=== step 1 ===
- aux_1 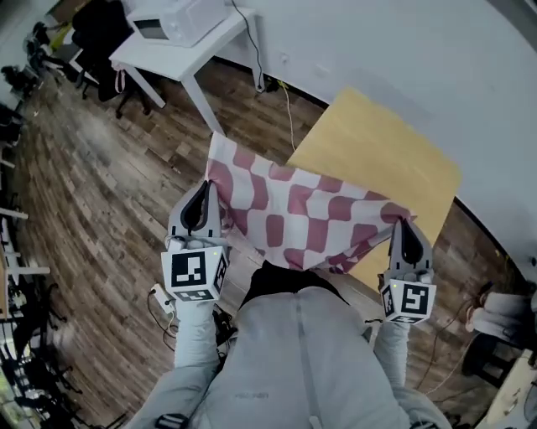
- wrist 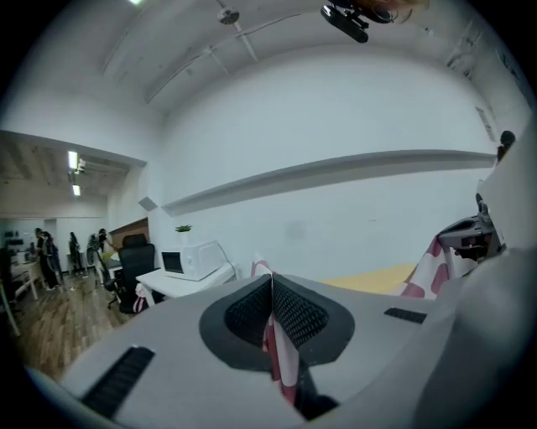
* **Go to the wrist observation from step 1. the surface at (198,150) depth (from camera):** 1194 mm
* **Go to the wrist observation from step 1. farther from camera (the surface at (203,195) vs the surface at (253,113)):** The surface at (203,195)
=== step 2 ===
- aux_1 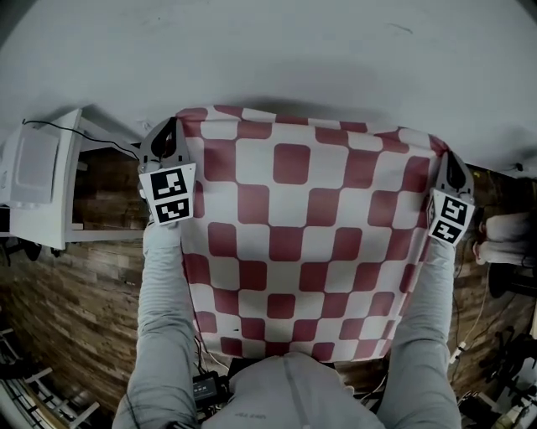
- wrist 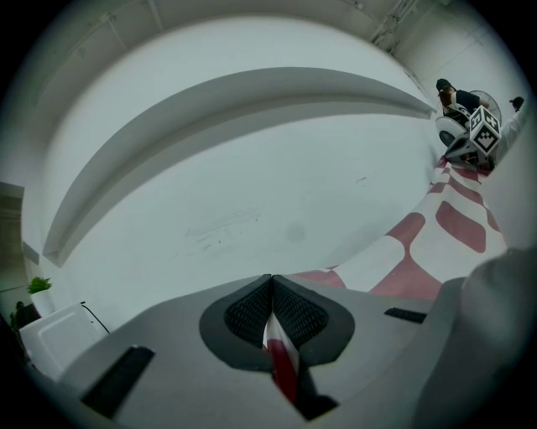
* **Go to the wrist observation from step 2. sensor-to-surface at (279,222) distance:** 421 mm
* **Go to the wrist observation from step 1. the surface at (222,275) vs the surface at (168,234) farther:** The surface at (168,234)
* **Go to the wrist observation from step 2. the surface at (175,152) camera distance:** 389 mm
